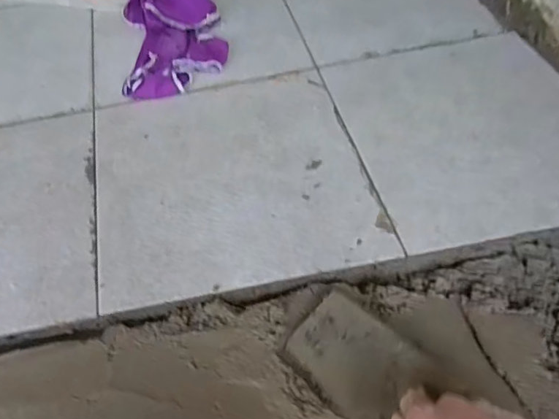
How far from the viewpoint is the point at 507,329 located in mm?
592

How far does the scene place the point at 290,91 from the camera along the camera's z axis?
0.846 metres

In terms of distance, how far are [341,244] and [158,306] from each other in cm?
25.3

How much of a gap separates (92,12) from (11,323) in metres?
0.713

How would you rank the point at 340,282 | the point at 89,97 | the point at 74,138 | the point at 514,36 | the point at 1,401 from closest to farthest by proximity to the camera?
the point at 1,401 < the point at 340,282 < the point at 74,138 < the point at 89,97 < the point at 514,36

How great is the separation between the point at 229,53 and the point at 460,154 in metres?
0.438

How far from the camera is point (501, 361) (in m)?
0.570

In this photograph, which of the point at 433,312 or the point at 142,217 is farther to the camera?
the point at 142,217

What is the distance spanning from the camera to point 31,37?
3.098 feet

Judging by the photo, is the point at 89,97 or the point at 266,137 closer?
the point at 266,137

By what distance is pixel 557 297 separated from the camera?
662mm

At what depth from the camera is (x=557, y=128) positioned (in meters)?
0.793

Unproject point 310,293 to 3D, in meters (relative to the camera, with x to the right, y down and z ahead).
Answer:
(0.036, 0.105, 0.622)

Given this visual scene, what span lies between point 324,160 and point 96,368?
43.4 cm

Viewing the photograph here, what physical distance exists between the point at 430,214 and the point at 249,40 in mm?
489

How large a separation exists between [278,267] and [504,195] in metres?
0.327

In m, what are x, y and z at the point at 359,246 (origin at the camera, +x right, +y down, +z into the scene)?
(0.101, 0.049, 0.665)

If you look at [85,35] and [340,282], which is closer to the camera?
[340,282]

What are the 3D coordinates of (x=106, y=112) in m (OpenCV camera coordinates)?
(-0.308, -0.173, 0.833)

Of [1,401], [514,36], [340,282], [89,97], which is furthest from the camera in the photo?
[514,36]

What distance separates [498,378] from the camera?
55.9 cm

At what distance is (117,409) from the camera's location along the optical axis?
1.723 feet

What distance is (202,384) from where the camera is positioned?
54.6 centimetres
